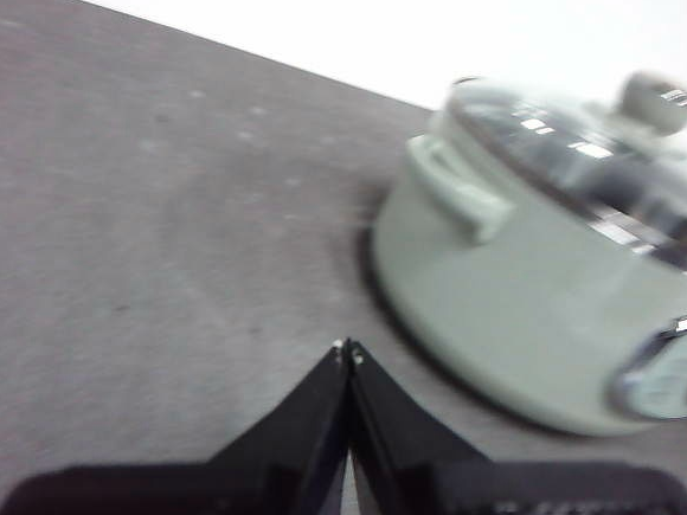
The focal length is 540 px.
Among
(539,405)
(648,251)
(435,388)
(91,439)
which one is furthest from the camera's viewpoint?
(435,388)

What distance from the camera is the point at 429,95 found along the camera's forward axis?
784 mm

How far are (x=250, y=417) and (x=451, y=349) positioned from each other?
0.124 m

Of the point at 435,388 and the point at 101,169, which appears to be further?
the point at 101,169

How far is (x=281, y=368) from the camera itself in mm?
296

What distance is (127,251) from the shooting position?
0.324 m

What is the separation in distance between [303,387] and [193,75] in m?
0.544

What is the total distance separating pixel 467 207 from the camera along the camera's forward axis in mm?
273

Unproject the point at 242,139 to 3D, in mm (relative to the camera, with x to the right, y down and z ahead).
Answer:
(-94, -111, 502)

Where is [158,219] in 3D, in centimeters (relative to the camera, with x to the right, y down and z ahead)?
(-12.3, -2.5, 36.0)

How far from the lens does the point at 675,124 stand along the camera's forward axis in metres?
0.315

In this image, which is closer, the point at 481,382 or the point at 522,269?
the point at 522,269

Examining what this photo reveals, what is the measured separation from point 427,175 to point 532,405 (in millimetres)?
146

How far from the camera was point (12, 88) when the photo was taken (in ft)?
1.381

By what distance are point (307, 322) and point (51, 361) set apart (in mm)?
140

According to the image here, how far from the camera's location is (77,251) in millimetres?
309

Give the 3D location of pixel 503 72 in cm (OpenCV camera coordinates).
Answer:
(23.1, -26.7, 77.4)

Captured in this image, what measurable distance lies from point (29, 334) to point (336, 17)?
57.8 cm

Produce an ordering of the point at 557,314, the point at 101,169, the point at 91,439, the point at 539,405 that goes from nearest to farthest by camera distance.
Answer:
the point at 91,439, the point at 557,314, the point at 539,405, the point at 101,169

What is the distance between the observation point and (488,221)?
278 millimetres

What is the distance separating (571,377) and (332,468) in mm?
225

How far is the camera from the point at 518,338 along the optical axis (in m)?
0.292

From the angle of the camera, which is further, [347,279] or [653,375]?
[347,279]
